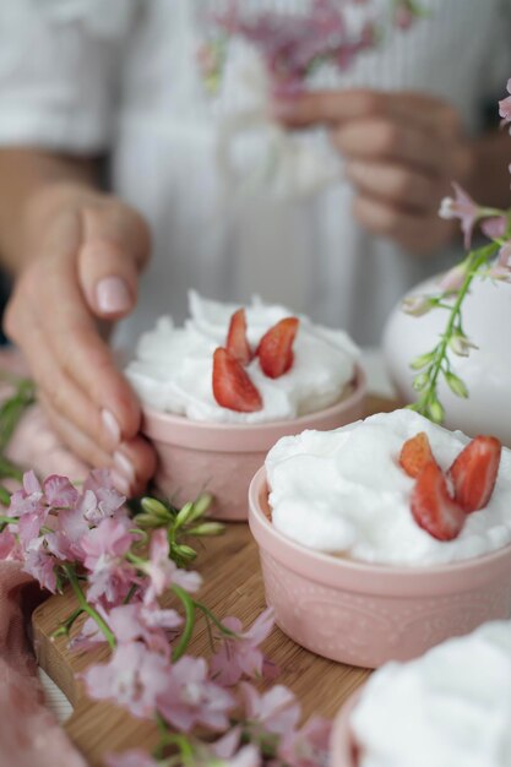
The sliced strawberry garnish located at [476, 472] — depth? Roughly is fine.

Approximately 46cm.

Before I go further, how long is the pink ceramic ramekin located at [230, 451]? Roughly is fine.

Approximately 9cm.

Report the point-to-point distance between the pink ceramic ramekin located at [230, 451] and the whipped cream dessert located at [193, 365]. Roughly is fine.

Approximately 4cm.

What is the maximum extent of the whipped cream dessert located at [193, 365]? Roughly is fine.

Approximately 9cm.

